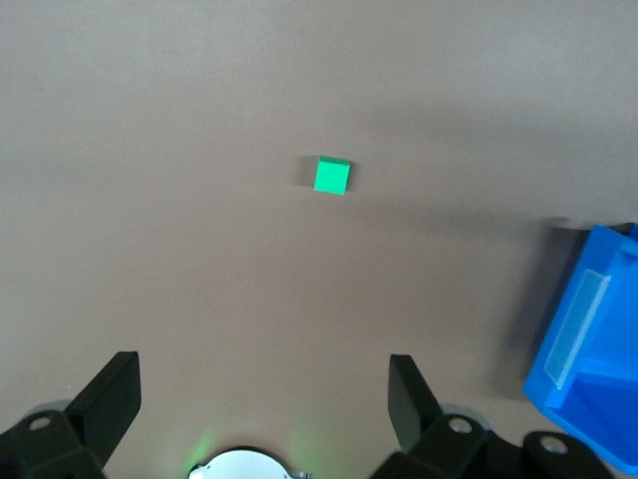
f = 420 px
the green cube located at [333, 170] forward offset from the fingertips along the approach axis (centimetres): 32
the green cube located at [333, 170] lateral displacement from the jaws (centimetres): 6 right
